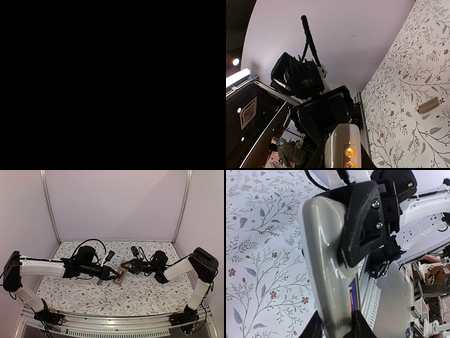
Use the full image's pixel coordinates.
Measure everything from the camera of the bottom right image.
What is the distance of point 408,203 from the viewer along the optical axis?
213 mm

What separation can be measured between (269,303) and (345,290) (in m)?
0.202

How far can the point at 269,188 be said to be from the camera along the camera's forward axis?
0.308 metres

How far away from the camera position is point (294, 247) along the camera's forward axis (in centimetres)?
29.5

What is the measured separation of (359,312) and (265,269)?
0.716 ft

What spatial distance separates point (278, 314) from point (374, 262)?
0.403 m

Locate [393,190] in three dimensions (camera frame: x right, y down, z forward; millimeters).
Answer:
(59, -66, 108)

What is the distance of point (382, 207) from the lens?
117 mm

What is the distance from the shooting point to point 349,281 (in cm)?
7.8

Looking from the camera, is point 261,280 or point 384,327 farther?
point 384,327

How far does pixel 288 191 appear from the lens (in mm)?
358

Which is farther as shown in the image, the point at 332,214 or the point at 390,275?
the point at 390,275

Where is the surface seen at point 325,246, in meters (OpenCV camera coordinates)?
(-0.007, -0.004, 0.065)

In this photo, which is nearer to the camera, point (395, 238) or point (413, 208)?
point (413, 208)

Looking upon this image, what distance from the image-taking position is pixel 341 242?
6.7 centimetres

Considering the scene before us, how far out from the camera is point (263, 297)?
0.200m

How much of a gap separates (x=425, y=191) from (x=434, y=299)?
3305 millimetres

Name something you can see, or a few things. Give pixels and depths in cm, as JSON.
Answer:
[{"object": "remote", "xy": [325, 275], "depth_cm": 6.6}]
